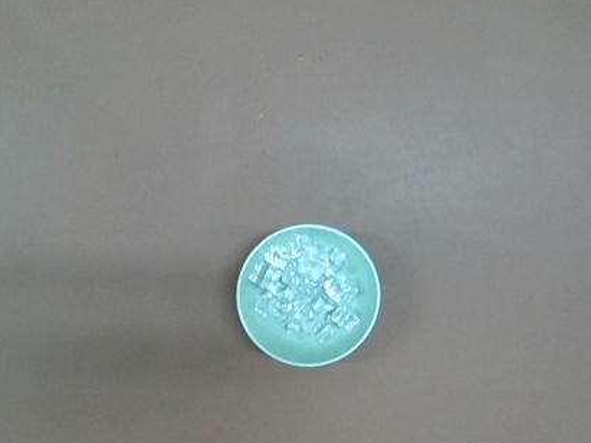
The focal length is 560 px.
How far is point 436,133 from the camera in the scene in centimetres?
56.5

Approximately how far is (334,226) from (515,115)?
8.59 inches

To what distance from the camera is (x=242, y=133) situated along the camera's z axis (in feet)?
1.873

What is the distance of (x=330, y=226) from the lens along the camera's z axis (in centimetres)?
57.0

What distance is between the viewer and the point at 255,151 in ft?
1.872

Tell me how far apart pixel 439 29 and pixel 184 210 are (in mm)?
315

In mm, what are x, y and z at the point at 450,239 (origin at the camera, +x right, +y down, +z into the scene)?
(161, 19, 566)

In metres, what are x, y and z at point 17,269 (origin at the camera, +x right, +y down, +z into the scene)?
(-0.278, 0.050, 0.581)

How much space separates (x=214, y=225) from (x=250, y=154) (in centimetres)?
8.0

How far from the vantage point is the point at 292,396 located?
0.575 meters

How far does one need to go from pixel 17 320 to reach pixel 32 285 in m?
0.039

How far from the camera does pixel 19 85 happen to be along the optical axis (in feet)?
1.893

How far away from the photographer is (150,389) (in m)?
0.579

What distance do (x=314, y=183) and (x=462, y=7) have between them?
0.231 meters

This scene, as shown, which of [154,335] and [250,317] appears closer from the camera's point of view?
[250,317]

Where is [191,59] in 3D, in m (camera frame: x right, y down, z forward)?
(-0.101, -0.159, 0.571)

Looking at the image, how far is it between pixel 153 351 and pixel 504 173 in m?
0.406

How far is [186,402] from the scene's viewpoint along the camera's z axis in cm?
57.9

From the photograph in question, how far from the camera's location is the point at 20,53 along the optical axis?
0.576m
